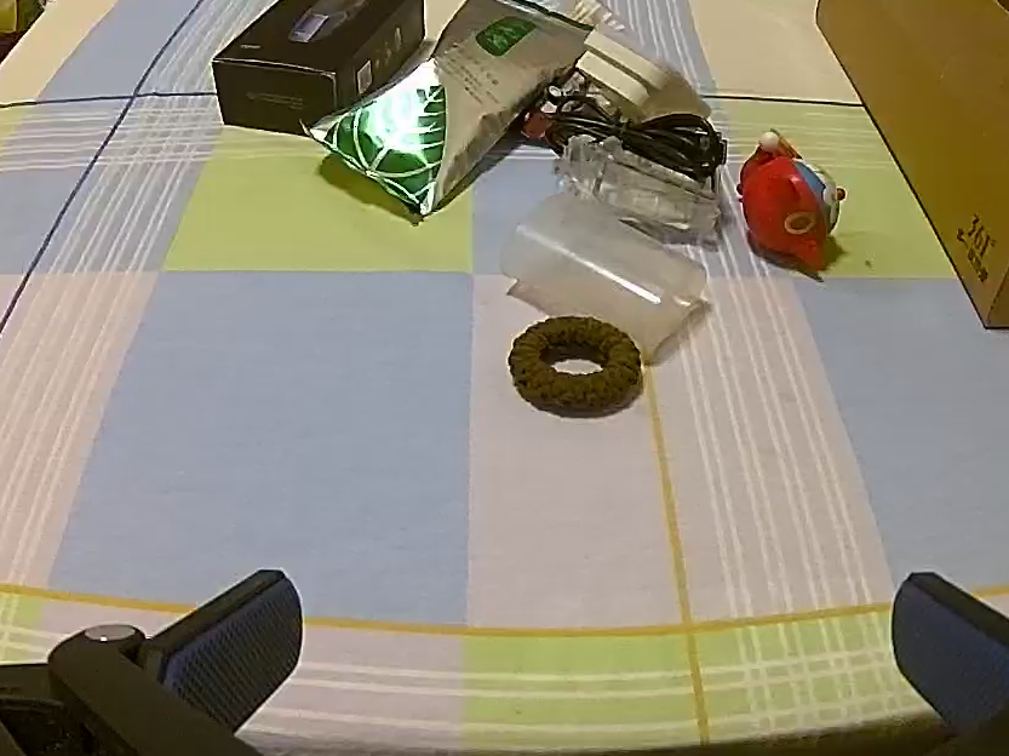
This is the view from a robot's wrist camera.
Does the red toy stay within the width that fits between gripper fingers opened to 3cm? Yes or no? no
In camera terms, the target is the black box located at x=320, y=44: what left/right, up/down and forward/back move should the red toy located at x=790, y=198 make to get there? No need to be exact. 24cm to the left; 10cm up; 6cm forward
